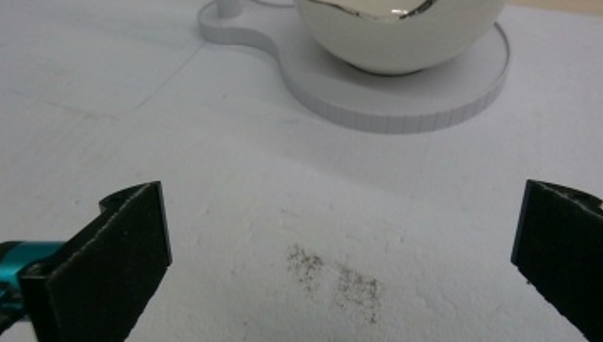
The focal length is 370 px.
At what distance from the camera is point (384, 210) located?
0.201m

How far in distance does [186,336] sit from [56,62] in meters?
0.283

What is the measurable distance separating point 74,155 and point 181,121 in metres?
0.074

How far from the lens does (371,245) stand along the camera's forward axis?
18.9 centimetres

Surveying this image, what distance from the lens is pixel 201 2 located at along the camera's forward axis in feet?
1.211

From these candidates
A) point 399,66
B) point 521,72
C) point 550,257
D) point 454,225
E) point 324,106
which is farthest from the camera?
point 521,72

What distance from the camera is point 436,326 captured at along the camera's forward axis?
6.35 inches

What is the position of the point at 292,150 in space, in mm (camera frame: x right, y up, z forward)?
(-6, 13, 234)

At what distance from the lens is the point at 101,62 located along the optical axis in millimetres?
313

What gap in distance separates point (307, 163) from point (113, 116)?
0.152 m

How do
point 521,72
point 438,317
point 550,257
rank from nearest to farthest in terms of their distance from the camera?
point 550,257 → point 438,317 → point 521,72

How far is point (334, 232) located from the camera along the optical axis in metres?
0.195

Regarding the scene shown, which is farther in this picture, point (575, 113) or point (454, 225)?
point (575, 113)

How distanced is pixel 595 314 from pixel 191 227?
17.8 centimetres

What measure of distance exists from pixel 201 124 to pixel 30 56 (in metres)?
0.205

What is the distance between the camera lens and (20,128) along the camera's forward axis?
0.267 meters

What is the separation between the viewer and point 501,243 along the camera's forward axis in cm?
18.4

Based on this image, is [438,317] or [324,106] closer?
[438,317]

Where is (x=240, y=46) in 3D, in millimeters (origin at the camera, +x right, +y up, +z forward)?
(-52, 106, 312)

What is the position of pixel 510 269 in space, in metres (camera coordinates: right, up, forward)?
(0.102, -0.048, 0.176)

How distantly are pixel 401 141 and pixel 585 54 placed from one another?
6.69 inches

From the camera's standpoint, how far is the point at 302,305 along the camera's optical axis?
171 millimetres

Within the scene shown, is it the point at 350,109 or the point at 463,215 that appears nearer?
the point at 463,215
